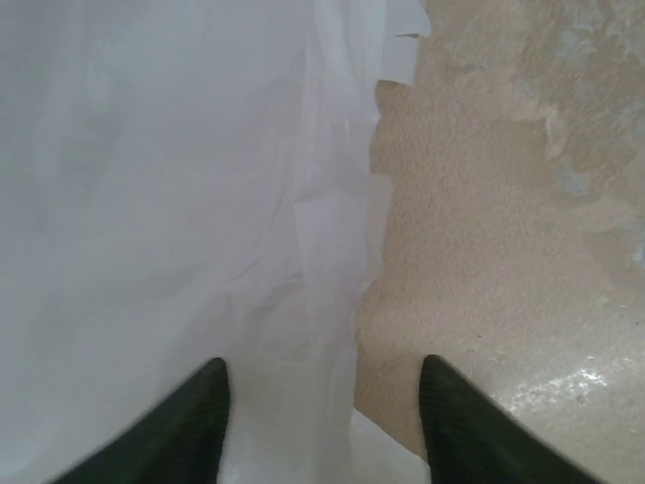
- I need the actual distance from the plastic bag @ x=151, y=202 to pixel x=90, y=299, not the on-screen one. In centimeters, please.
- 4.4cm
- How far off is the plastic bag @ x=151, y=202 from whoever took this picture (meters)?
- 0.127m
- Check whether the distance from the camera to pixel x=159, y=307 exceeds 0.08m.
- yes
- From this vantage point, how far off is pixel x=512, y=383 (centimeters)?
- 12.5cm
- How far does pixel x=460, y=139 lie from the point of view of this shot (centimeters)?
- 11.6cm
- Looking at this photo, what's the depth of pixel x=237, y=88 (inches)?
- 4.7in
